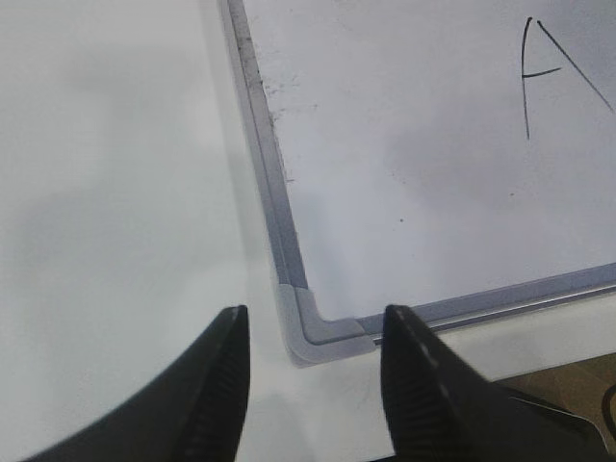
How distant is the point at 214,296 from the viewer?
28.7cm

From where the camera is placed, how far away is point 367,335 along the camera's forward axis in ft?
0.906

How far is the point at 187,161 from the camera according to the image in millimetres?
316

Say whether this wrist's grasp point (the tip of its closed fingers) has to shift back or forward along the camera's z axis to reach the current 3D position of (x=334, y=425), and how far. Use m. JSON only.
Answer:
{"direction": "forward", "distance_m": 0.147}

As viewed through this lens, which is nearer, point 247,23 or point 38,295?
point 38,295

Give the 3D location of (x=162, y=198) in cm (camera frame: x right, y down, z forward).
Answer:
(-9.4, -1.1, 30.7)

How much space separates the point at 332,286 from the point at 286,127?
0.114m

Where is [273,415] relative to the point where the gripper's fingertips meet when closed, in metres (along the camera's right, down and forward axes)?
(-0.022, 0.077, 0.148)

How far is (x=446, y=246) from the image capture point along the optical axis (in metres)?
0.303

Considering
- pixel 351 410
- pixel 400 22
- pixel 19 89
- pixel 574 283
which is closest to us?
pixel 351 410

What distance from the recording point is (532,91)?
345 mm

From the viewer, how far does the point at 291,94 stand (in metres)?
0.335

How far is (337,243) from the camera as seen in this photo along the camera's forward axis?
0.300 metres

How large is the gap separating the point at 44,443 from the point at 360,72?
11.89 inches

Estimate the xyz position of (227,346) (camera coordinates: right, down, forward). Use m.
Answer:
(-0.016, 0.026, 0.094)

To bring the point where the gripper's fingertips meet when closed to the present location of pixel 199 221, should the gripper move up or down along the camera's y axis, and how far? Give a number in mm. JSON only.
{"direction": "up", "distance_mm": 31}

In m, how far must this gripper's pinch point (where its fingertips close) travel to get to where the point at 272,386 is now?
0.166

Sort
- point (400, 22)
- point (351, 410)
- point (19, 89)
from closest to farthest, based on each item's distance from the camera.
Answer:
1. point (351, 410)
2. point (19, 89)
3. point (400, 22)

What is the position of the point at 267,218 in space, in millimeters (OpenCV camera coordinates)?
(-26, 1, 305)

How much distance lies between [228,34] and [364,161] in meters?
0.140

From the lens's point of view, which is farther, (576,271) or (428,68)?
(428,68)

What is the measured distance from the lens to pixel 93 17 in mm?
351

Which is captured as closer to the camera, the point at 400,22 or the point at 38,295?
the point at 38,295

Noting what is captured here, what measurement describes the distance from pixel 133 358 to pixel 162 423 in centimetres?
22.5

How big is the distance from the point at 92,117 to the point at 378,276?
0.219 metres

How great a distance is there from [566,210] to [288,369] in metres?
0.208

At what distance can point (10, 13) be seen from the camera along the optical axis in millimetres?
348
